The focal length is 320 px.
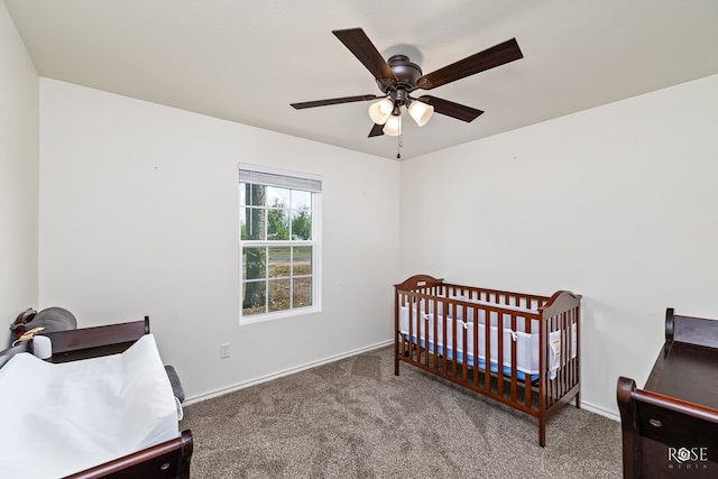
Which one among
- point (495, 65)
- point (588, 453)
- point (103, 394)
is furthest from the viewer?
point (588, 453)

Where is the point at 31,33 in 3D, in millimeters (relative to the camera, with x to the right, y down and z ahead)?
(-1560, -985, 1514)

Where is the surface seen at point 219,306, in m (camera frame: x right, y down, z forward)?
(-1.14, 0.55, 2.58)

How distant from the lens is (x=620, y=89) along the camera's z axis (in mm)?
2025

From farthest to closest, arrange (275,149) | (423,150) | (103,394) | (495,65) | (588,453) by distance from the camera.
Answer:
(423,150) → (275,149) → (588,453) → (495,65) → (103,394)

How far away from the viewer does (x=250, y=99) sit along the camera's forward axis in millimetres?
2195

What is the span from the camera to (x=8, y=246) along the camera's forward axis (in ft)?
4.75

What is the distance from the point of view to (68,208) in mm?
2012

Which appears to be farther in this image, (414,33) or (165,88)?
(165,88)

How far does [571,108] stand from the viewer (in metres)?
2.31

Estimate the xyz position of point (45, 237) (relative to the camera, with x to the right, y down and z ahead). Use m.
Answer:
(-1.92, -0.01, 1.94)

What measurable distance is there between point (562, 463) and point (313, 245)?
2.45 meters

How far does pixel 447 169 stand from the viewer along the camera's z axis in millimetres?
3320

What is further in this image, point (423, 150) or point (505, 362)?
point (423, 150)

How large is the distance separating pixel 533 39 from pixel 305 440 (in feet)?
8.40

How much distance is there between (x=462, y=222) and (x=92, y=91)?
3.10 meters

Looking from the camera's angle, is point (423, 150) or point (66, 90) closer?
point (66, 90)

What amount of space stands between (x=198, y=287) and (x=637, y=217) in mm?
3203

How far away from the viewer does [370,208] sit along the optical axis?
141 inches

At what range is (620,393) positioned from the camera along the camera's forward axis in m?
0.84

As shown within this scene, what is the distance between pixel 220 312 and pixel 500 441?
2.21 meters

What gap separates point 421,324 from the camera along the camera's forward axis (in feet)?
9.11

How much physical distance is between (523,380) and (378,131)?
1.97m
